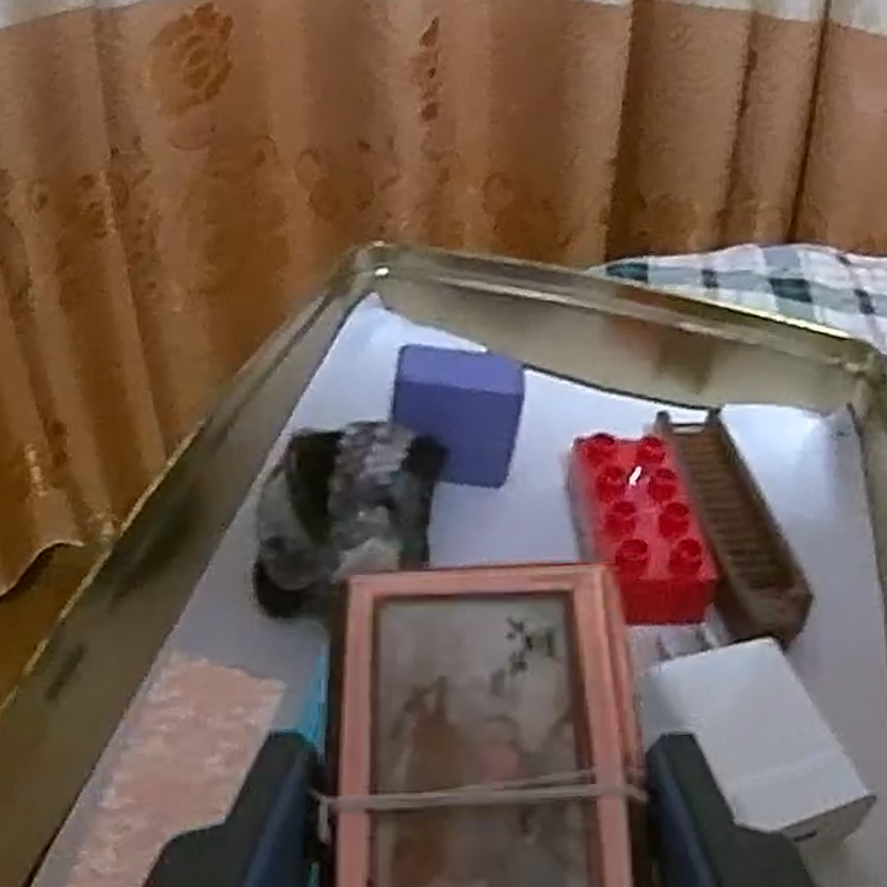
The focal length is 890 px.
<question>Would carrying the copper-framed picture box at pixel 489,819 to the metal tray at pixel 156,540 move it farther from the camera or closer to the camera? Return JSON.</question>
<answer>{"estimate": "farther"}</answer>
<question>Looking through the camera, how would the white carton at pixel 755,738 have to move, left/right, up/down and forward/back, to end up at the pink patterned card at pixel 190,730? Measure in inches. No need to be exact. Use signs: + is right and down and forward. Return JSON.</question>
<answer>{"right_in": -5, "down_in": 0, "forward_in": -1}</answer>
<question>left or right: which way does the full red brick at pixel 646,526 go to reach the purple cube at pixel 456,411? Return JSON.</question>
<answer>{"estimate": "left"}</answer>
